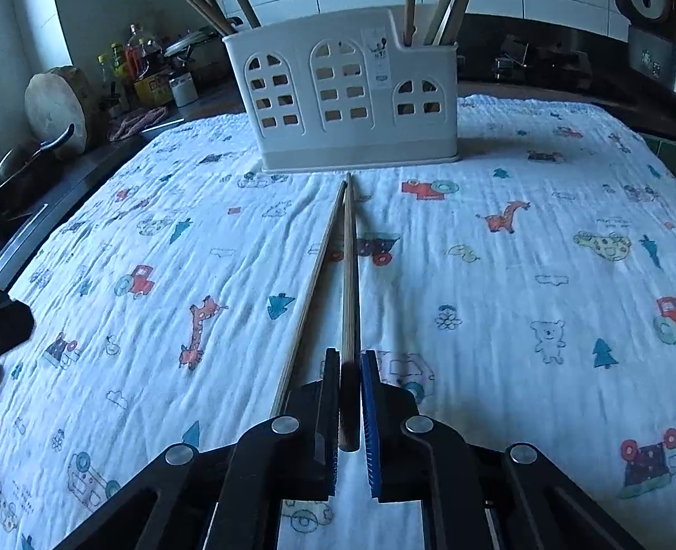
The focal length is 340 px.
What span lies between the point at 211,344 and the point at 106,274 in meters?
0.16

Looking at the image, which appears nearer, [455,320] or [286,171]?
[455,320]

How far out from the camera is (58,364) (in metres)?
0.19

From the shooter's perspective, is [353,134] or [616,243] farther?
[353,134]

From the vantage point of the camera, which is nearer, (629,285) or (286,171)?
(629,285)

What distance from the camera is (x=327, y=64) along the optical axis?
0.767 feet

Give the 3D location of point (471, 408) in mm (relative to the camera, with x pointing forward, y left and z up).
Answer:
(132, -57, -58)

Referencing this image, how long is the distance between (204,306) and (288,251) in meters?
0.07

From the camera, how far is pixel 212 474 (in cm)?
6.7

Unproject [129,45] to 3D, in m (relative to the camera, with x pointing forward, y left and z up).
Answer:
(0.668, 0.598, 0.651)

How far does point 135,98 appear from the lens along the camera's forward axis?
2.496 ft

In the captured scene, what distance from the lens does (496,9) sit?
729 mm

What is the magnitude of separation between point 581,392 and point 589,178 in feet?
0.73

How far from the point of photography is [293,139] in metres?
0.29

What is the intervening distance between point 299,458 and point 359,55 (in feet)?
0.86

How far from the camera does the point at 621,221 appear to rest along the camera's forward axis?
0.639 ft

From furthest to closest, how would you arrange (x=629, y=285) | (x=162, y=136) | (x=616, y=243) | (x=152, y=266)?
(x=162, y=136)
(x=152, y=266)
(x=616, y=243)
(x=629, y=285)

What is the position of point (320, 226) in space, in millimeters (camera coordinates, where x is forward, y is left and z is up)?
(239, 12, 34)

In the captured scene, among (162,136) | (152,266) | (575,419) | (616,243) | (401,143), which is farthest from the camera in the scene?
(162,136)

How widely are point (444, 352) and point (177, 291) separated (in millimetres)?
176

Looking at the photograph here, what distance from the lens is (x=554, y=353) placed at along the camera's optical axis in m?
0.14

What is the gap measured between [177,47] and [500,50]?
954 mm

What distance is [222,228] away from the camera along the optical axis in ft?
0.86
